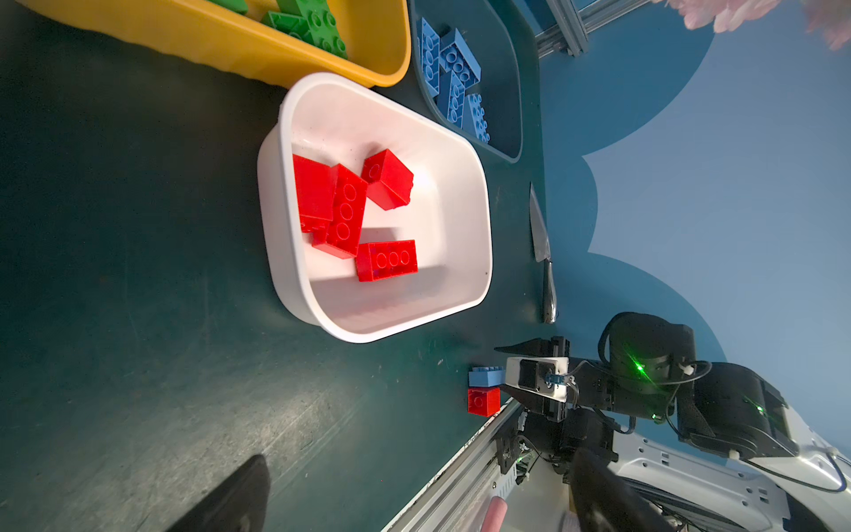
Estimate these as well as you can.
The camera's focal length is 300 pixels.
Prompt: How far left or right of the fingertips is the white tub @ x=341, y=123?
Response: Left 5.7 cm

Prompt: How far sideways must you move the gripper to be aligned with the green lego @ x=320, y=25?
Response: Left 7.0 cm

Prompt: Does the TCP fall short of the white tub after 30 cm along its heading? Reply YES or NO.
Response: NO

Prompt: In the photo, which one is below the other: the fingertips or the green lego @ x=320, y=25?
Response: The fingertips

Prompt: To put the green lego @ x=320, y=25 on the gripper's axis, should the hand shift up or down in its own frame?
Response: Up

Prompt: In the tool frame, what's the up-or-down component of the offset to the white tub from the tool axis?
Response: Up 9.3 cm

